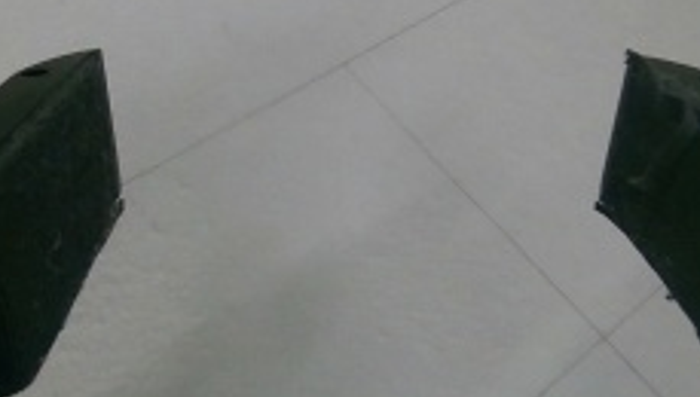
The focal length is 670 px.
Estimate the real-world distance between point (90, 380) and point (298, 221). [centimeters] No need to be exact. Number only.
Answer: 6
How far from the camera would you say point (298, 221) is (centimeters)? No need to be exact. Number only.
Answer: 15
Between point (151, 4) and point (356, 319), which is further from where the shot was taken?
Answer: point (151, 4)
Point (362, 4) and point (145, 267): which of them is farther from the lens?
Answer: point (362, 4)
